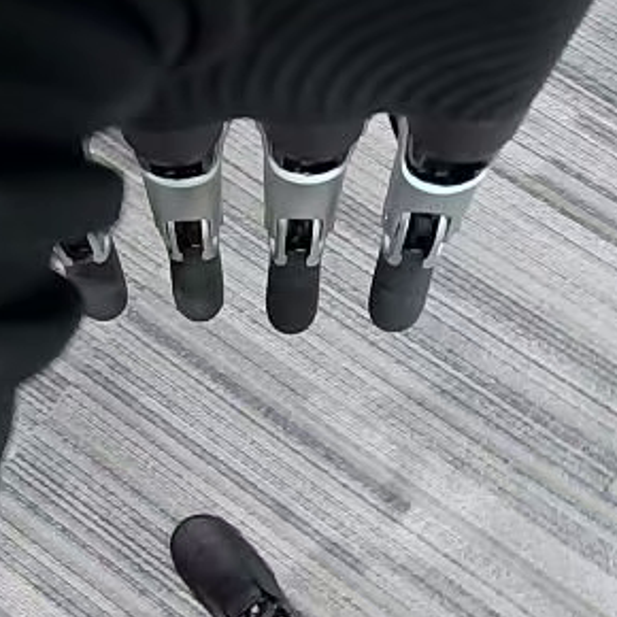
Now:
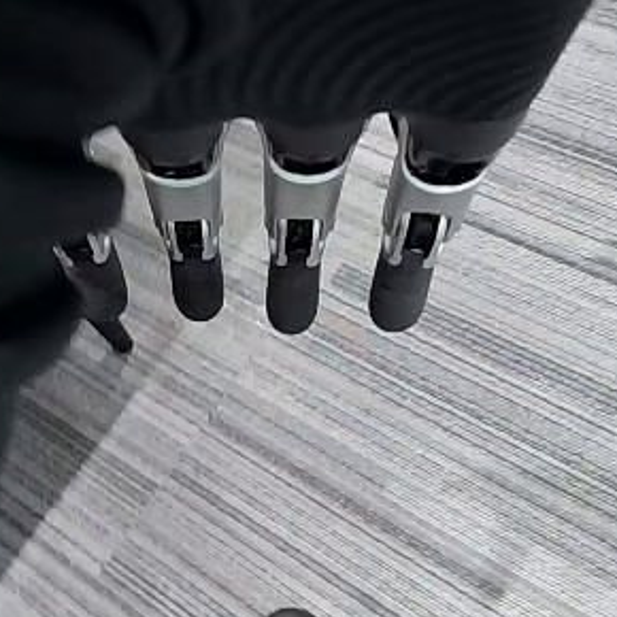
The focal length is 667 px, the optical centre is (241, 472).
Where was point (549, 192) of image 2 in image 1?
hidden
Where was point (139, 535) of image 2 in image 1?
[47, 432]
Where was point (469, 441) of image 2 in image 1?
[393, 357]
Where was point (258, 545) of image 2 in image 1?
[175, 448]
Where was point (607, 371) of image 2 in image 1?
[532, 296]
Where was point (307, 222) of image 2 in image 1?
on the gripper
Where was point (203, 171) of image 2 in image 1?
on the gripper
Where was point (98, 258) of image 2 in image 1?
on the gripper
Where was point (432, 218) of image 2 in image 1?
on the gripper
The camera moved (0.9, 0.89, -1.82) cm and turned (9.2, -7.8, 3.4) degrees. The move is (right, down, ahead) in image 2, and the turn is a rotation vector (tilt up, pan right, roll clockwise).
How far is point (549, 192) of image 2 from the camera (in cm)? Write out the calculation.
Same point in image 1: hidden, so can't triangulate
Depth by eye ≈ 68.0 cm
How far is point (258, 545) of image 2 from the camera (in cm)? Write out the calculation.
Same point in image 1: (175, 448)
Lens distortion: small
Without the rotation = (175, 448) rotated by (-9.2, 7.8, -3.4) degrees = (268, 557)
Disparity in y = 557 - 545 = 12 px
Pixels from centre = 557 - 472 = 85 px
Depth = (focal length * move down - pixels from centre * move ahead) / disparity = (667 * 0.89 - 85 * (-1.82)) / 12 = (593.63 - (-154.7)) / 12 = 748.33 / 12 = 62.4 cm
